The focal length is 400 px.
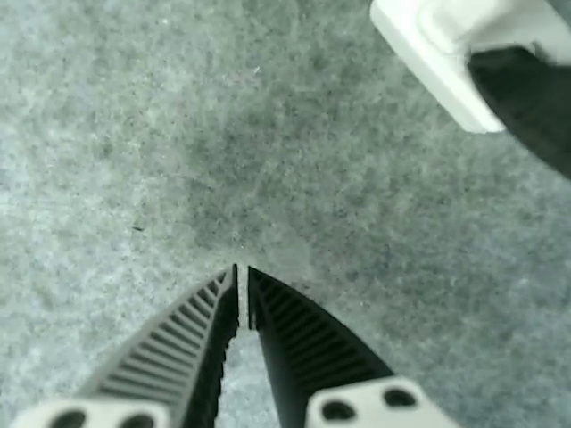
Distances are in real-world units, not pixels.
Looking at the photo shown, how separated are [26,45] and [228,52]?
0.07 metres

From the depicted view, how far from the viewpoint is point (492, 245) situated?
0.13m

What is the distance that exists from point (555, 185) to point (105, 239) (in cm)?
14.7

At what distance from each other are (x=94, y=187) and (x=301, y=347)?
0.09 meters

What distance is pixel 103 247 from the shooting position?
0.14 metres

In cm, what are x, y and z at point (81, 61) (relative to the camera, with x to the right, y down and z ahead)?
(-6.3, -4.8, 12.7)

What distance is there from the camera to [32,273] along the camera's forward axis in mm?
143

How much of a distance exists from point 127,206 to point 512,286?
0.428 ft

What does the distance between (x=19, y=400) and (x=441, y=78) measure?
0.607ft

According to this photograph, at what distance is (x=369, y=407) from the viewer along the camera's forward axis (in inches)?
2.66

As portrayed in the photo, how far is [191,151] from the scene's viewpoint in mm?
130

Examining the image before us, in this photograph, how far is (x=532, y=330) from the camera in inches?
5.32

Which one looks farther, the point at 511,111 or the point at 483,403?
the point at 483,403

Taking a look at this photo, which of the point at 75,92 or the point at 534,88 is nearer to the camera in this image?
the point at 534,88

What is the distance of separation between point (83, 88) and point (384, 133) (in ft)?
0.32

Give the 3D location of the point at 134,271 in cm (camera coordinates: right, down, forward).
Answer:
(-5.2, 1.9, 14.0)

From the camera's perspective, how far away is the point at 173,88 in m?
0.13

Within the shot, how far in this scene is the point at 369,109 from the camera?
0.406 feet

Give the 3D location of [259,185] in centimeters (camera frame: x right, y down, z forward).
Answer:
(-0.8, -1.0, 13.1)

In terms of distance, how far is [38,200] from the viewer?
0.14m

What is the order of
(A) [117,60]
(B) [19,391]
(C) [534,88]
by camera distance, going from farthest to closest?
(B) [19,391]
(A) [117,60]
(C) [534,88]

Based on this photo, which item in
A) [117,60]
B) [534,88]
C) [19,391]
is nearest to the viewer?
[534,88]
